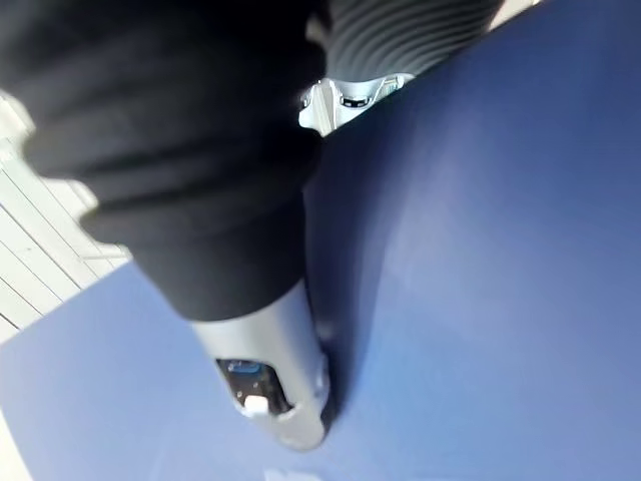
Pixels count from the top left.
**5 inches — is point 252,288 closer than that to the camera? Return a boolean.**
True

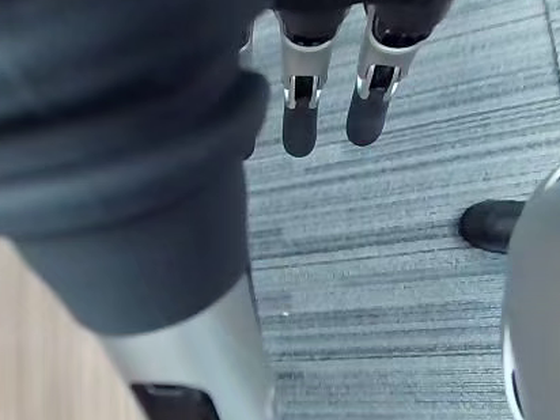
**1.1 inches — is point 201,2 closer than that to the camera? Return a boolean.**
False

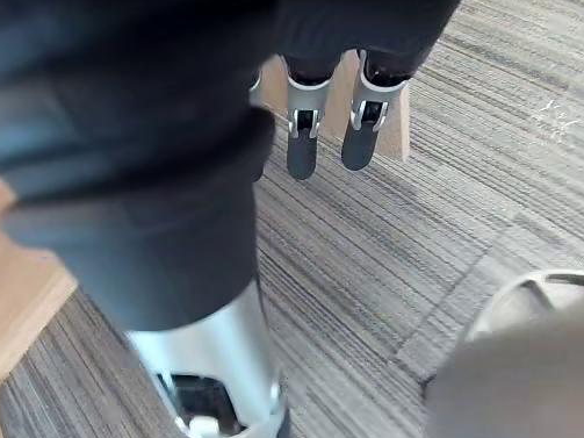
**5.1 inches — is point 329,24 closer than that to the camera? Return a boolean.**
True

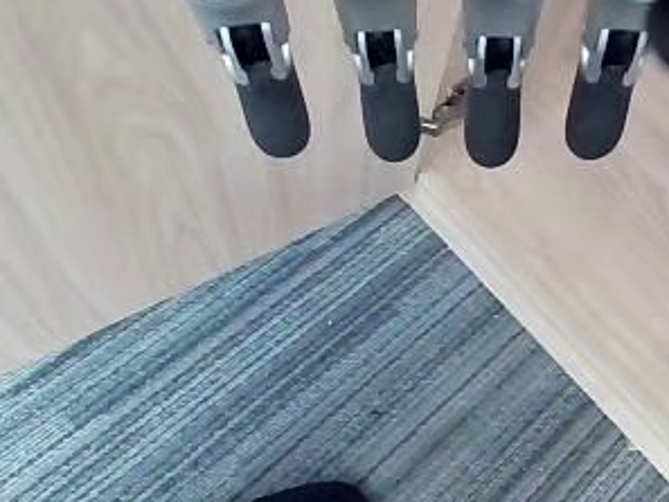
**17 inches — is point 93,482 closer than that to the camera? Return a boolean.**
False

